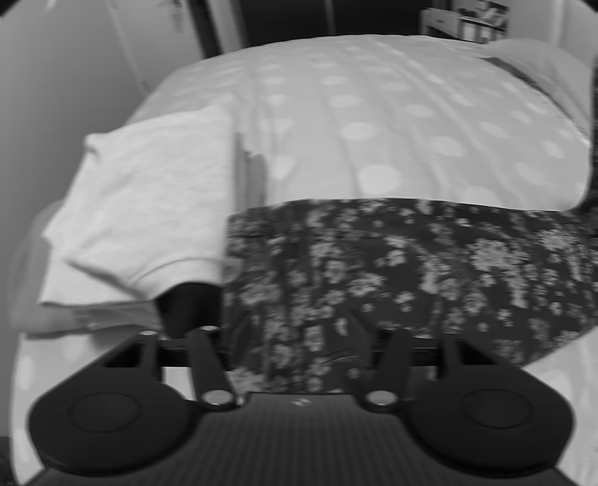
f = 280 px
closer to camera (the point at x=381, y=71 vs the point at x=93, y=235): the point at x=93, y=235
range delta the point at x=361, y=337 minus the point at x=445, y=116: -394 mm
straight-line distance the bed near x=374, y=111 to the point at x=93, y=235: 547 mm
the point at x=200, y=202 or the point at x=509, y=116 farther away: the point at x=509, y=116
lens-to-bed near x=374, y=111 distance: 525 mm
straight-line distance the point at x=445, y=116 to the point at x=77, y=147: 1693 mm
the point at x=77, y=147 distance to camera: 1114 mm
